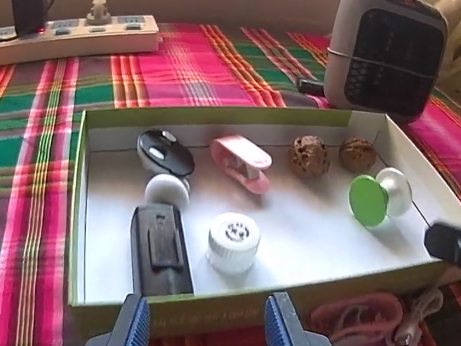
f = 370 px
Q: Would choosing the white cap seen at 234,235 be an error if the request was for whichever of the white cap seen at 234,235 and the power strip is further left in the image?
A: Yes
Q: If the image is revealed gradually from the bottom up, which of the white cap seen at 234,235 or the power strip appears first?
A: The white cap
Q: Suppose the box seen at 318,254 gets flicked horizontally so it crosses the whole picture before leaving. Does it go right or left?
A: Left
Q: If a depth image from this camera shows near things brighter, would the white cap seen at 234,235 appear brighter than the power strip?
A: Yes
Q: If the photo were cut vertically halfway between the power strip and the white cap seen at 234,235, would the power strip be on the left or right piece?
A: Left
